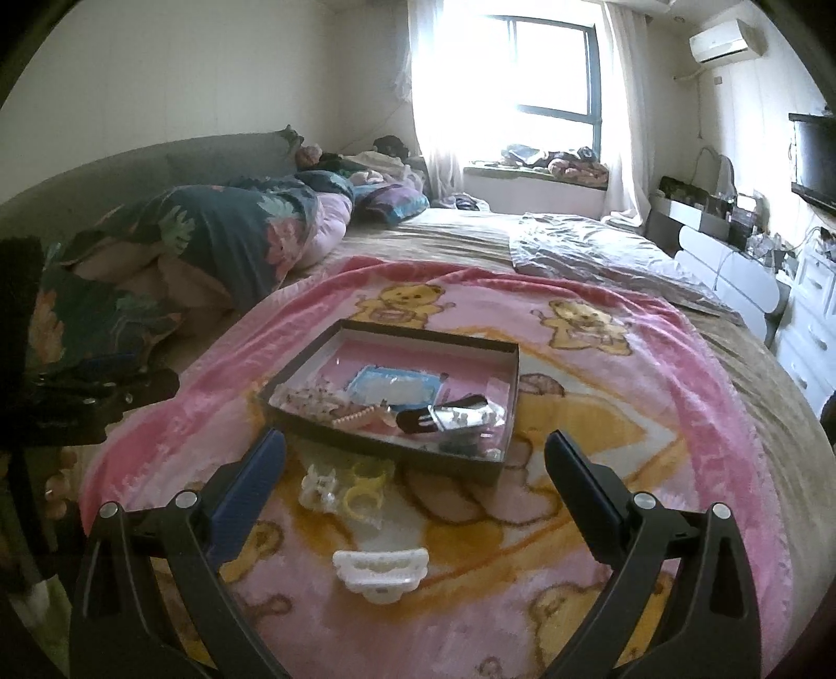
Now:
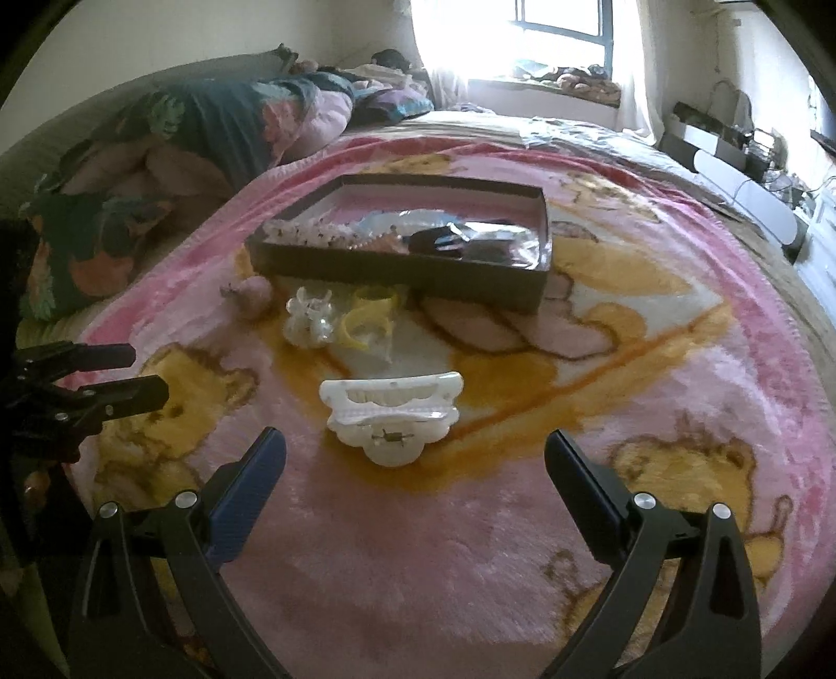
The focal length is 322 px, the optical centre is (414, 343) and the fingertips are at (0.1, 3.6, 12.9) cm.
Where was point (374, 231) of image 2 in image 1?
[368, 400]
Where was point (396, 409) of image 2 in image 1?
[383, 575]
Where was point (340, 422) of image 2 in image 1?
[347, 581]
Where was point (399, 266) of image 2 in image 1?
[388, 449]
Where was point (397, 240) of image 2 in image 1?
[387, 413]
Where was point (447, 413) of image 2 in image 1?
[417, 578]
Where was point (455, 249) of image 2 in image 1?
[435, 424]
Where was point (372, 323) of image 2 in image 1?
[367, 495]
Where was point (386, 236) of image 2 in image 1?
[378, 409]
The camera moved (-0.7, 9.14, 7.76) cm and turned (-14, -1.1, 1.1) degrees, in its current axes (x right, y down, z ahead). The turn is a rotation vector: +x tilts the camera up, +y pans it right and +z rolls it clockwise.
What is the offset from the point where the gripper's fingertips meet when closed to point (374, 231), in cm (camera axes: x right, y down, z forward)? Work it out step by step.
In image 1: (368, 400)
Lens distortion: too large to triangulate
Depth ≈ 32.5 cm
Right of the camera ≈ -4.3 cm
Down from the camera ≈ -11.9 cm
Offset = (right, down, depth) − fingertips = (-4.3, -11.9, 32.5) − (0.1, 3.6, 12.9) = (-4.4, -15.5, 19.6) cm
Between the fingers? no
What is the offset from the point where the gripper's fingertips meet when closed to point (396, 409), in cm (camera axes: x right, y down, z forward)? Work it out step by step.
In image 1: (383, 575)
Lens distortion: too large to triangulate
Depth ≈ 15.6 cm
Right of the camera = (x − centre x) × depth ÷ focal length = (396 − 414) × 15.6 ÷ 322 = -0.9 cm
Down from the camera = (y − centre y) × depth ÷ focal length = (409 − 343) × 15.6 ÷ 322 = 3.2 cm
Offset = (right, down, depth) − fingertips = (-0.9, 3.2, 15.6) − (0.1, 3.6, 12.9) = (-1.0, -0.4, 2.7) cm
Between the fingers? no
